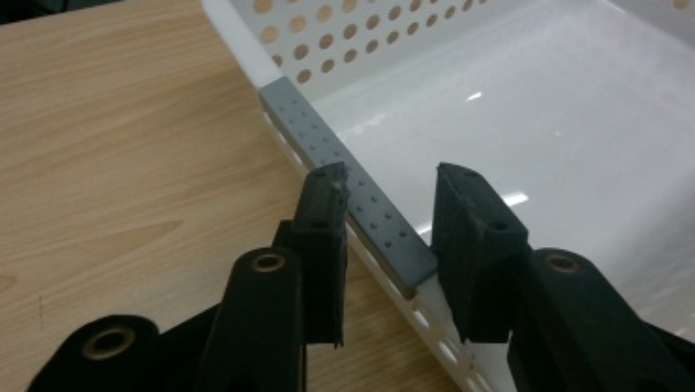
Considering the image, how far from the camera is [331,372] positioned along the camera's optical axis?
0.161 metres

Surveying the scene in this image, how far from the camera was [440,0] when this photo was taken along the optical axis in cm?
23.4

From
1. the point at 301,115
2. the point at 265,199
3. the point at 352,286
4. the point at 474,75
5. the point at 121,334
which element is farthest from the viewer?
the point at 474,75

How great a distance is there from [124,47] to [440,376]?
266mm

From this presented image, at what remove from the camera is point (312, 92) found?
22.7 cm

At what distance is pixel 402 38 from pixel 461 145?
0.074m

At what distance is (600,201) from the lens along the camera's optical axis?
20.2 centimetres

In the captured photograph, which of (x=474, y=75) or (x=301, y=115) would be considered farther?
(x=474, y=75)

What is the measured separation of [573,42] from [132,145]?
28.0cm

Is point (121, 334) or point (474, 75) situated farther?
point (474, 75)

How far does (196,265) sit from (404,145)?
0.394ft

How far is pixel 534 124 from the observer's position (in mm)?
228

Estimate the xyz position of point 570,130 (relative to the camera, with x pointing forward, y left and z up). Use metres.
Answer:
(0.226, -0.125, 0.037)

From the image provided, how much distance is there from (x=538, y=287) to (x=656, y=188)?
0.190 m

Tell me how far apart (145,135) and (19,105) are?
3.22 inches

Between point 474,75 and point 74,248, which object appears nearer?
point 74,248

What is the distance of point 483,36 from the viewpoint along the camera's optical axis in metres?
0.266

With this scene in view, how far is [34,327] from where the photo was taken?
170 mm

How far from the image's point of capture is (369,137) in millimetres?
222

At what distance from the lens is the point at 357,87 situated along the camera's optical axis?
0.787 feet

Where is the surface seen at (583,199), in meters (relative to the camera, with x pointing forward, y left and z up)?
(0.203, -0.119, -0.002)

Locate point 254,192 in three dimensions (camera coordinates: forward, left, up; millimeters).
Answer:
(204, 46, 2)

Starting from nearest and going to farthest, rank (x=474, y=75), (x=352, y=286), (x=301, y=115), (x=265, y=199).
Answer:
(x=301, y=115) < (x=352, y=286) < (x=265, y=199) < (x=474, y=75)
